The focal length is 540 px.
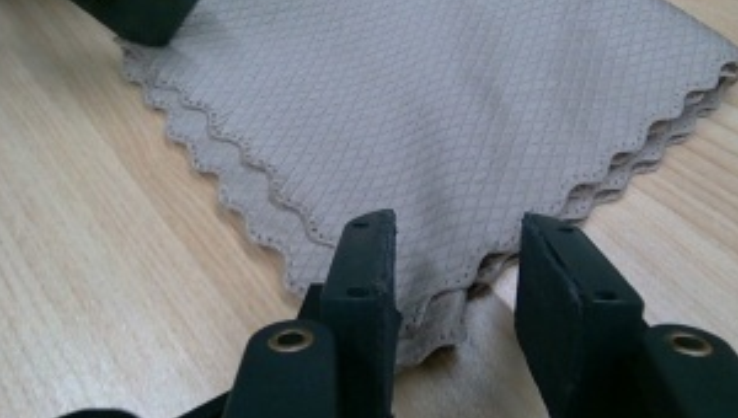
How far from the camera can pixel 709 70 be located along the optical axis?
0.139 metres

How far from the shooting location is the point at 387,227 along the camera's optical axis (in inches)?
3.59

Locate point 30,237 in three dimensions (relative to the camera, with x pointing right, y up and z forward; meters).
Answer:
(-0.078, -0.007, 0.130)

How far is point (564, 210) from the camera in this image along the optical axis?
0.115 meters

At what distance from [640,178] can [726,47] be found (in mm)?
51

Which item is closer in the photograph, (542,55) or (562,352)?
(562,352)

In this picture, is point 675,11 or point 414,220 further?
point 675,11

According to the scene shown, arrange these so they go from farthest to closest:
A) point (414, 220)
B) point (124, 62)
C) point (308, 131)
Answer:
point (124, 62) > point (308, 131) > point (414, 220)

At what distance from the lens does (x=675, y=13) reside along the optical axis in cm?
15.0

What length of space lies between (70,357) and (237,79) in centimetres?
8.0

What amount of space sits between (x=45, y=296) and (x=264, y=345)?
0.078 meters

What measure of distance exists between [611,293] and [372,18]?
11.4cm

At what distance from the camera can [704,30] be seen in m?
0.146

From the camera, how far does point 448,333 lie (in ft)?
0.345

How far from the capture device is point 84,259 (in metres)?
0.125

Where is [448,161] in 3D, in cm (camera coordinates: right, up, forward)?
(1.8, 1.0, 11.6)

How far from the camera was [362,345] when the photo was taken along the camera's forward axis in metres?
0.071

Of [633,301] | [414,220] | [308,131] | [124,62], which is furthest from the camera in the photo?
[124,62]

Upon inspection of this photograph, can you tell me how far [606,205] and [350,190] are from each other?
0.061 metres

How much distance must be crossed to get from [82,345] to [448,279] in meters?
0.077

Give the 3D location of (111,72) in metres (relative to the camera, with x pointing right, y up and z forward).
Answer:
(-0.072, 0.038, 0.160)

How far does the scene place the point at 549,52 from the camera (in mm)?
146
